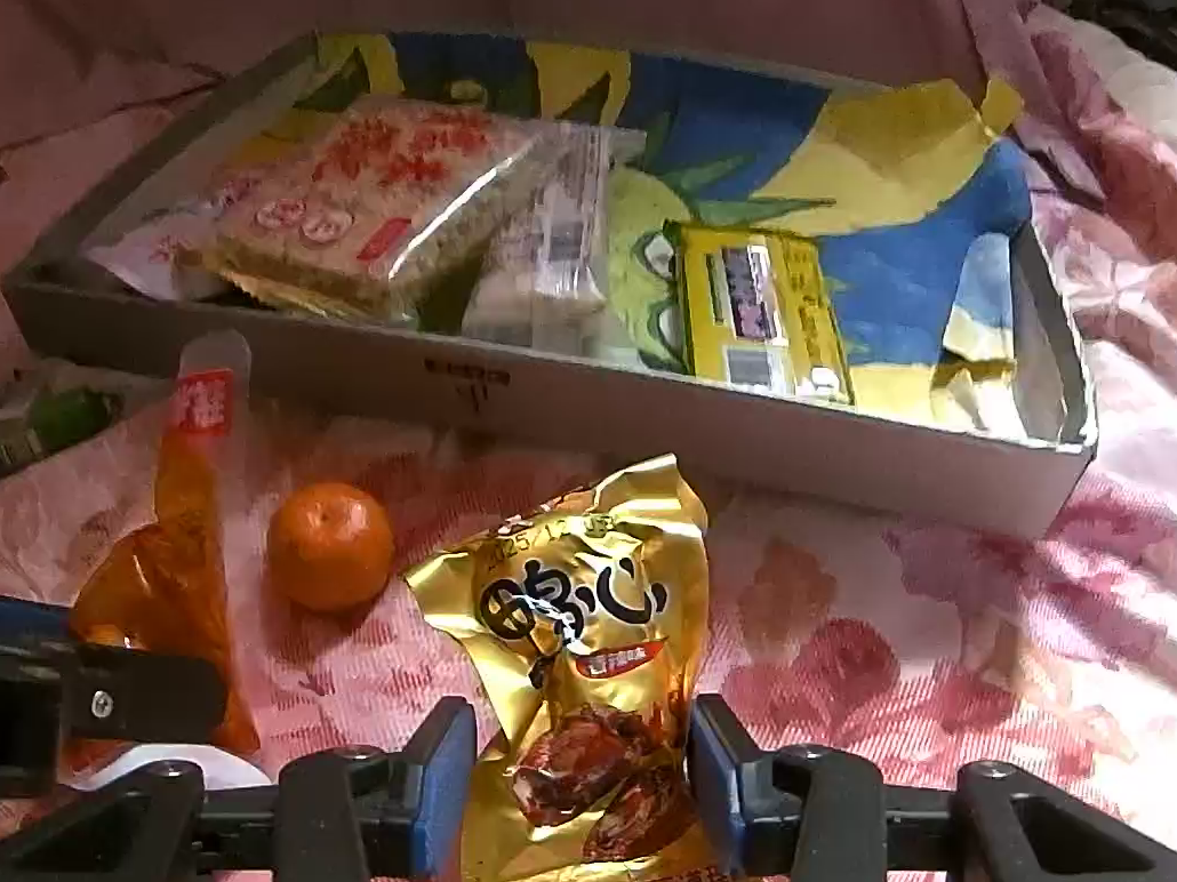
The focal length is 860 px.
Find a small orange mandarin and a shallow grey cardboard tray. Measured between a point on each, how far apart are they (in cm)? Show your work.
Small orange mandarin: pixel (329, 544), depth ≈ 20.4 cm
Shallow grey cardboard tray: pixel (687, 433), depth ≈ 22.1 cm
Difference across the image ≈ 9.4 cm
Depth difference = 22.1 − 20.4 = 1.7 cm
Distance = √(difference across the image² + depth difference²) = √(9.4² + 1.7²) = 9.6 cm
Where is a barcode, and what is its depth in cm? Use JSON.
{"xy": [755, 307], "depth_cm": 26.3}
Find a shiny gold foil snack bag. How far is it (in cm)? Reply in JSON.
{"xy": [584, 639], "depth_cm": 14.6}
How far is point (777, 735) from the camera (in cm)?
20.3
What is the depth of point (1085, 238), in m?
0.33
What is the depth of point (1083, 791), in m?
0.19
